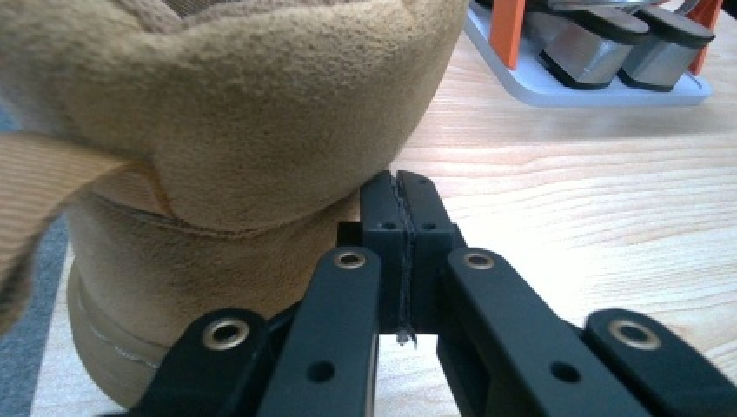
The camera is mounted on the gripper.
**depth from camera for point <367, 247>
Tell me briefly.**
8.4 cm.

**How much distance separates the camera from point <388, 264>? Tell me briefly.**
8.4 cm from the camera.

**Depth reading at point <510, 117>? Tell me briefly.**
About 28.9 cm.

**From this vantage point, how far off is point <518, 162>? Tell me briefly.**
Maybe 26.1 cm.

